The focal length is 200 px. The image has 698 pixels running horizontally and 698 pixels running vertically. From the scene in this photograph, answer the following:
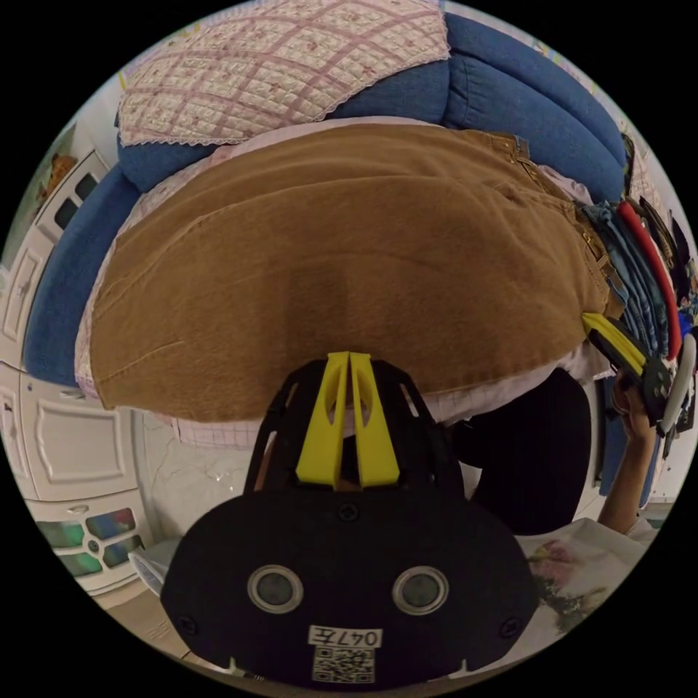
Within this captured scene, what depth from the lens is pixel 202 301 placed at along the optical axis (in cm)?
29.0

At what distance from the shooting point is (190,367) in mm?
273

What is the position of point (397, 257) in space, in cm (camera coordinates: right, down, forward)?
(6.8, -15.4, 29.3)

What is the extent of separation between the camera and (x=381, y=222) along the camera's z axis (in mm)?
299

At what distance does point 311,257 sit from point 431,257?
0.631ft

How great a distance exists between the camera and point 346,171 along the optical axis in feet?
1.034

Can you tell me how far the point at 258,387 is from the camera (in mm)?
273

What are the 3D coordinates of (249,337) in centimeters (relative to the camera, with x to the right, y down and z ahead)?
(-15.9, -2.7, 28.2)

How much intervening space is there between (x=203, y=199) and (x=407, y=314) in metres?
0.572

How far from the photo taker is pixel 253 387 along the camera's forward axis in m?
0.272

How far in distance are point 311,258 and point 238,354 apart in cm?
18.8

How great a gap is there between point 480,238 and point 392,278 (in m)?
0.190

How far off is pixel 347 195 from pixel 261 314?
0.859 ft

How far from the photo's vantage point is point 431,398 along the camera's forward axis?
272 mm

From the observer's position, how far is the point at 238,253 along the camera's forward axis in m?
0.301

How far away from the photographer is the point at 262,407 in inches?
10.63

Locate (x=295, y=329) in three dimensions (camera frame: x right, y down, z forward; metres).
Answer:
(-0.084, -0.038, 0.283)

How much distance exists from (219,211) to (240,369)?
0.334m
